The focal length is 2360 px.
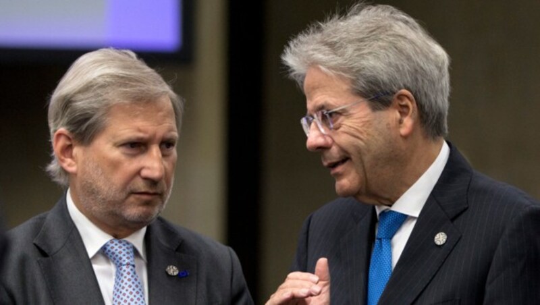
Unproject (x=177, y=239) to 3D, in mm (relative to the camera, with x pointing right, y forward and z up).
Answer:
(-299, 7590, -279)

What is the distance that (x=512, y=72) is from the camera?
43.1ft

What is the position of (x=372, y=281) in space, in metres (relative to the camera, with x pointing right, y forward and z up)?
(0.32, 7.32, -0.40)

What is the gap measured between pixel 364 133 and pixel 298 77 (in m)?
0.49

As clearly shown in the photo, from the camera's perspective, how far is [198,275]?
7.45 metres

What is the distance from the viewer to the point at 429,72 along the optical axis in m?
7.32

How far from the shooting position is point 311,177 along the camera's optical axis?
49.4 feet

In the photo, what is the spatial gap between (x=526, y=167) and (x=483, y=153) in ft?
1.51

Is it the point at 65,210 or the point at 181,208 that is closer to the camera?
the point at 65,210

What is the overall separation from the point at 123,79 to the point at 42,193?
238 inches

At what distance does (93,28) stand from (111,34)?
148mm

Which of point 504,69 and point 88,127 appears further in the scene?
point 504,69

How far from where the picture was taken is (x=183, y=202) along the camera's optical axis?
1380 centimetres

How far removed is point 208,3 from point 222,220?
1321mm

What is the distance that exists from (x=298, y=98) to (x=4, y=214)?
1090cm

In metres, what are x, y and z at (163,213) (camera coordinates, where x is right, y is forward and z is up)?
(-0.61, 13.59, -0.35)

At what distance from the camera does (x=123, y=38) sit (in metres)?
12.5

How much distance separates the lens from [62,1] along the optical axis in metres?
12.3

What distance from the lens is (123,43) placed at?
12508 millimetres

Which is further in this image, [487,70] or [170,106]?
[487,70]

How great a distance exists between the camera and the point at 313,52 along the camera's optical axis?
7398mm
